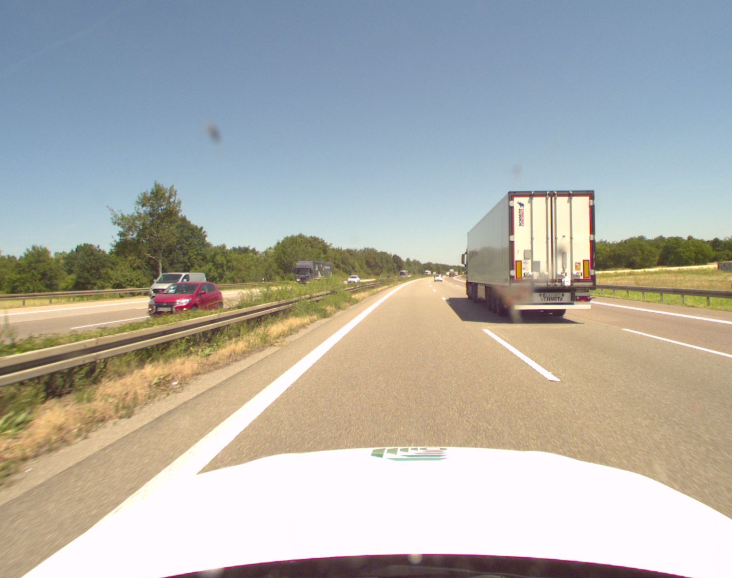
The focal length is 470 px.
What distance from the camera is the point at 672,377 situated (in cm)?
649

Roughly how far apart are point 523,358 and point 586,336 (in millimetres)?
3619

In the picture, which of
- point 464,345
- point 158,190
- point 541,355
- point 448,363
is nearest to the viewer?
point 448,363

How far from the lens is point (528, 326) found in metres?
13.1

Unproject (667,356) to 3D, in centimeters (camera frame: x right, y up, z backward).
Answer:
(547, -120, -809)

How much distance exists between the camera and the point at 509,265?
14.2m

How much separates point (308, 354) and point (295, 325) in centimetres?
519

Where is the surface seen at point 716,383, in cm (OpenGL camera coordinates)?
(473, -126, -598)

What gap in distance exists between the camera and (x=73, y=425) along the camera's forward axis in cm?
500

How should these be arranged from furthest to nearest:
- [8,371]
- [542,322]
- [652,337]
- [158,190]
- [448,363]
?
1. [158,190]
2. [542,322]
3. [652,337]
4. [448,363]
5. [8,371]

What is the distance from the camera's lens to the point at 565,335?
36.5 ft

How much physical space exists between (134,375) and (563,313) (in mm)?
13232

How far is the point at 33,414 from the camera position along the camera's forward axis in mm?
5012

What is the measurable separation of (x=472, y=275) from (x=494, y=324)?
37.6ft

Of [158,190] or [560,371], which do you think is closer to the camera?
[560,371]

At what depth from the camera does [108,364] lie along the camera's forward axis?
23.1ft

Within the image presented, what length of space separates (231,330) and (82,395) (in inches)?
220

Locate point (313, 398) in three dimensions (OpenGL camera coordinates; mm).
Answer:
(-614, -1325, -5928)

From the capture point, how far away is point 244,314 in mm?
12451

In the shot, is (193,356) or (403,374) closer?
(403,374)

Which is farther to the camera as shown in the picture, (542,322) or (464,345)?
(542,322)

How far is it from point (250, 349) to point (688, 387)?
7.69m

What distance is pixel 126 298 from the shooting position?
1516 inches
